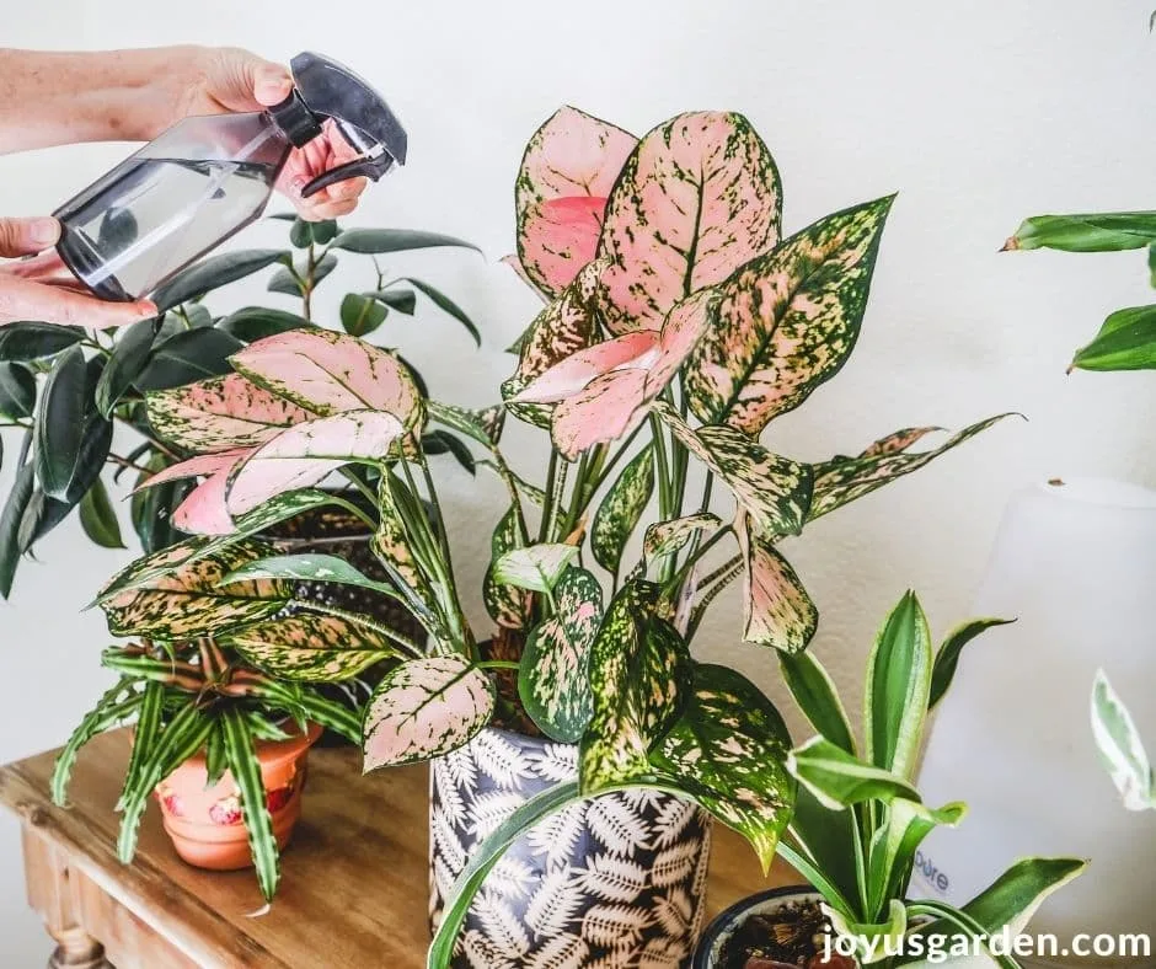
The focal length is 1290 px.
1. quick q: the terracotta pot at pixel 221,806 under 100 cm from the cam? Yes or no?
yes
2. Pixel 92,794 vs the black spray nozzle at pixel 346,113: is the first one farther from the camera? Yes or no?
yes
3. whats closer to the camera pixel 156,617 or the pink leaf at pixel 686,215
the pink leaf at pixel 686,215
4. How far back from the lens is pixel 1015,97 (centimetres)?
~76 cm
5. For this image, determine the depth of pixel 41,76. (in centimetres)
~84 cm
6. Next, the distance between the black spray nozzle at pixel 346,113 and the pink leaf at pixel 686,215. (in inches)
~8 in
